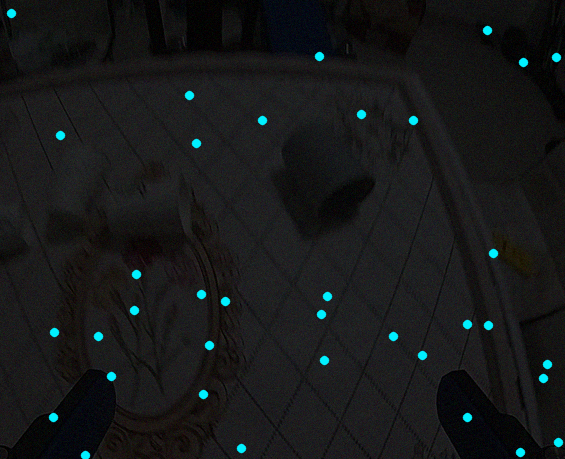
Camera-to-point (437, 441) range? 14.5 in.
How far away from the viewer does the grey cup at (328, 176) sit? 17.1 in.
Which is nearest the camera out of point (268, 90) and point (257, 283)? Point (257, 283).
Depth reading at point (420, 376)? 16.0 in.
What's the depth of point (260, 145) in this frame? 21.3 in.
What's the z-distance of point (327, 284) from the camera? 17.6 in.
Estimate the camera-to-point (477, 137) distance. 69.3 in.
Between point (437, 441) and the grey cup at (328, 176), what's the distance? 13.1 in.
